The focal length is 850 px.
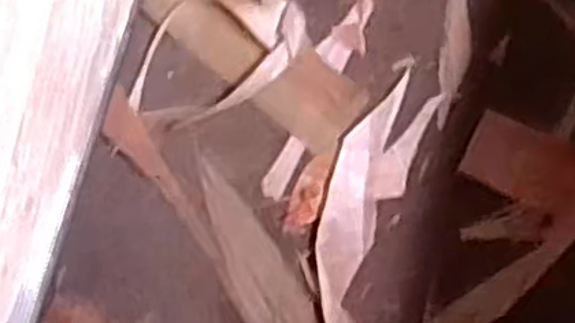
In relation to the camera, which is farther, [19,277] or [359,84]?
[359,84]

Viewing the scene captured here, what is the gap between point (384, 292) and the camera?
116.8cm

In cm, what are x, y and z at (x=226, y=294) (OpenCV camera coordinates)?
(-8.6, 18.8, 119.6)

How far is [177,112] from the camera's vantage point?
4.041ft

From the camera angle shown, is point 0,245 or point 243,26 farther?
point 243,26

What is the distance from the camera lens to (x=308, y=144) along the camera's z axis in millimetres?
1216

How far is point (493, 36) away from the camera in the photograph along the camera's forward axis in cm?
121.5

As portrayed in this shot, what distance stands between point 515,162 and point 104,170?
0.579m

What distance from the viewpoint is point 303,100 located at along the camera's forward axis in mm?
1224

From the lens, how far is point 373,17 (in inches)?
48.62

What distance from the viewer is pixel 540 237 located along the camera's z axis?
1175 millimetres

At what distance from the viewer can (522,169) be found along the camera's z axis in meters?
1.183

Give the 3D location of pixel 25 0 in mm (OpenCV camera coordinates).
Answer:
(-154, -94, 498)

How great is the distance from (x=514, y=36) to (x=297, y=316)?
494 mm

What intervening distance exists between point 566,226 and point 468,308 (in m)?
0.172

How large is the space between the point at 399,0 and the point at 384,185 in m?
0.267

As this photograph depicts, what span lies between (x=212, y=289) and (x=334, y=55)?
1.236ft

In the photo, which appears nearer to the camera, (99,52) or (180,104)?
(99,52)

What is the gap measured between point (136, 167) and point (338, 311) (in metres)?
0.354

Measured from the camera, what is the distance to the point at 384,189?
119.6 centimetres

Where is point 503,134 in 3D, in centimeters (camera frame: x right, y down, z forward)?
(29.9, -3.7, 119.7)
